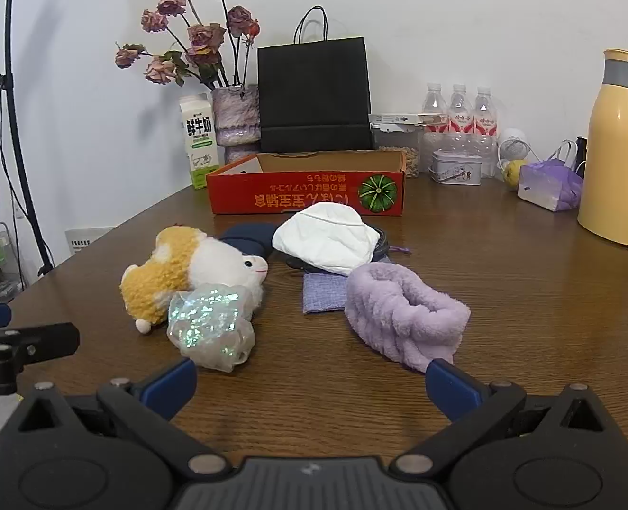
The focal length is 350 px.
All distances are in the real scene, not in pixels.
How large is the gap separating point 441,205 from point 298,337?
0.406 m

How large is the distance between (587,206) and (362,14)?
0.657 metres

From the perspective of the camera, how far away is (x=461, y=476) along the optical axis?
4.8 cm

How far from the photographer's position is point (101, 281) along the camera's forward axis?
40.1 cm

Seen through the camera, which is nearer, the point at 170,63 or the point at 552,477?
the point at 552,477

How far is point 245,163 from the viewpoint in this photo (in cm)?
70.4

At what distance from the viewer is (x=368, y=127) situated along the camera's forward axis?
723mm

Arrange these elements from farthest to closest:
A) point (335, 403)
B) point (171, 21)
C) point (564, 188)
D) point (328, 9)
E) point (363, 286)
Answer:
point (171, 21) → point (328, 9) → point (564, 188) → point (363, 286) → point (335, 403)

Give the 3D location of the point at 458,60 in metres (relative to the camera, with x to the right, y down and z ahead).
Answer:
(0.346, -0.476, 0.706)

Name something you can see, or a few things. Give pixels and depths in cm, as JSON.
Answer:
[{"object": "purple headband", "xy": [400, 309], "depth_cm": 21.3}]

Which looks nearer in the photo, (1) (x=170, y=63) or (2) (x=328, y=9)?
(1) (x=170, y=63)

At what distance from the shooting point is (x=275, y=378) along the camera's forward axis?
0.773 ft

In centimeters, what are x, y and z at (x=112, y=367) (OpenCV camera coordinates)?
(-16.9, 9.1, 24.9)

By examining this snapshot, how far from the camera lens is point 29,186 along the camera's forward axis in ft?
3.807

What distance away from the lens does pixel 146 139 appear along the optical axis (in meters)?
0.969

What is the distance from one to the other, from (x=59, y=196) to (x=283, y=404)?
1419 millimetres

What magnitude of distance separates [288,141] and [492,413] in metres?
0.776

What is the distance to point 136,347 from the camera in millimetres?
272
